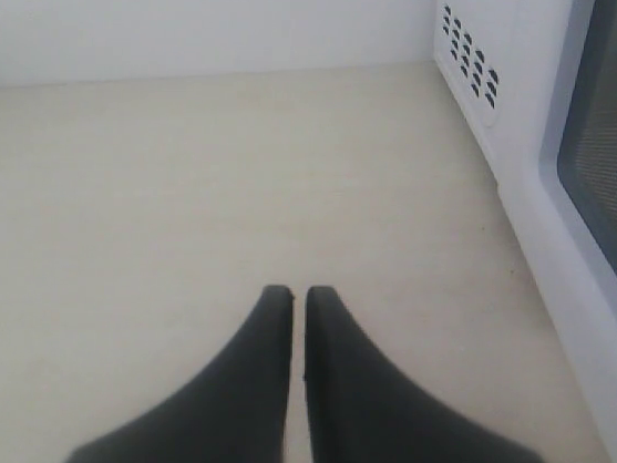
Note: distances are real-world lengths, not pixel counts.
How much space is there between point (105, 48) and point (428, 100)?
341 millimetres

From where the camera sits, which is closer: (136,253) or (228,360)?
(228,360)

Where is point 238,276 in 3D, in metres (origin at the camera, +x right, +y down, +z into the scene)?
(-0.046, 0.030, 0.365)

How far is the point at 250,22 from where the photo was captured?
555 millimetres

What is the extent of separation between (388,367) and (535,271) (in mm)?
284

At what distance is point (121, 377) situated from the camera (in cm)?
31.2

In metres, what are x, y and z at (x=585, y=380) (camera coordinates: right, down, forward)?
(0.134, 0.072, 0.273)

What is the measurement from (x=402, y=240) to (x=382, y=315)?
68 mm

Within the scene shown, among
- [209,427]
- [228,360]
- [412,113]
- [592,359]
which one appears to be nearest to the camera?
[209,427]

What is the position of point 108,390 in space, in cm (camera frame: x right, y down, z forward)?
(-11.0, 8.7, 30.6)

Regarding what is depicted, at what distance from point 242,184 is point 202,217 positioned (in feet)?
0.158

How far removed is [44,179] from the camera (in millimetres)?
468

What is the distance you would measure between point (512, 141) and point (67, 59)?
18.37 inches

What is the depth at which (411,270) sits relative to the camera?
358 mm

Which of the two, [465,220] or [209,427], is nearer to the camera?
[209,427]

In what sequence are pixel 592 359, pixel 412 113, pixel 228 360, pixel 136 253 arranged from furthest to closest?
pixel 412 113
pixel 136 253
pixel 592 359
pixel 228 360

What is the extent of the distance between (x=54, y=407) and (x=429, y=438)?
0.290m

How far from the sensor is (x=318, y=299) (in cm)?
10.7

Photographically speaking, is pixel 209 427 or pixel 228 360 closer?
pixel 209 427

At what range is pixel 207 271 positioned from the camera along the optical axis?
371 millimetres

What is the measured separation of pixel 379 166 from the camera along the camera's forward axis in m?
0.450

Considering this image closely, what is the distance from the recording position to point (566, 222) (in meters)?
0.302

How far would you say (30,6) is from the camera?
1.770 feet
